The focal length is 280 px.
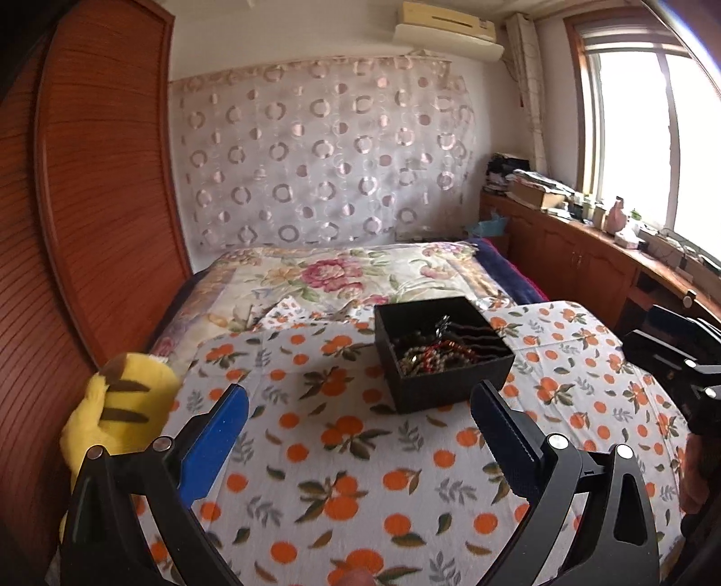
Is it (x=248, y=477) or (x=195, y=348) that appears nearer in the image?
(x=248, y=477)

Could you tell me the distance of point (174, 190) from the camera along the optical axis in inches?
38.22

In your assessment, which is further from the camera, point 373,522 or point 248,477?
point 248,477

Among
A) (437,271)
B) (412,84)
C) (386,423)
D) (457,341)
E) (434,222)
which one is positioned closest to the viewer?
(386,423)

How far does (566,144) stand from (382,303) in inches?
75.20

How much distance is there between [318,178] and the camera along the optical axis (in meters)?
1.89

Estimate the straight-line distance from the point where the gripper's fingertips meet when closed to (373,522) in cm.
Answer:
14.4

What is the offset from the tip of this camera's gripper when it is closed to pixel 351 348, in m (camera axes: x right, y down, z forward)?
(-0.011, 0.021, 0.234)

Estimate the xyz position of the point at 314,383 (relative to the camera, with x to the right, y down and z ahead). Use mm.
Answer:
(-53, 90, 312)

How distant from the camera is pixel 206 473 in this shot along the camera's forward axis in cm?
6.6

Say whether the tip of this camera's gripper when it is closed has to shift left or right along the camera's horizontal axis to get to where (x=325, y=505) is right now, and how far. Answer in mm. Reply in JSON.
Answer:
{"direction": "left", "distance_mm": 29}

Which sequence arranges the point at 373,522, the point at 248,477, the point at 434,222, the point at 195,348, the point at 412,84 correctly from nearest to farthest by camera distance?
the point at 373,522
the point at 248,477
the point at 195,348
the point at 412,84
the point at 434,222

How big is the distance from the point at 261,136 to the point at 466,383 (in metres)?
2.09

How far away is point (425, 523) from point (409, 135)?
2.20 meters

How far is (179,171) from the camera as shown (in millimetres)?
1645

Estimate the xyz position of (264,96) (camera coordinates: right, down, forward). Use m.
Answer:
(-0.691, -1.524, 1.496)

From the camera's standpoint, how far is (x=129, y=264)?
0.70 metres

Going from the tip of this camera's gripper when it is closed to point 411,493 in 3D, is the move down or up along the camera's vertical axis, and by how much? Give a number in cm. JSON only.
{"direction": "down", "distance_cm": 12.4}

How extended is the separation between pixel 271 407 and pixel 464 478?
0.695 ft

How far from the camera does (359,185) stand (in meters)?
1.96

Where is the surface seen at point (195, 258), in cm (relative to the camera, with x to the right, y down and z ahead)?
(-139.2, -40.4, 202.5)

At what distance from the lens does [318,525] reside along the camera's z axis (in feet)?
0.56

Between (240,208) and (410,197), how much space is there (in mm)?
1334

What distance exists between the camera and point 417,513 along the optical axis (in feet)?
0.58

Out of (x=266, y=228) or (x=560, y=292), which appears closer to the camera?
(x=560, y=292)

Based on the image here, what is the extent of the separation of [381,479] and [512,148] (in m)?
2.61

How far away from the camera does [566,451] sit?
54 mm
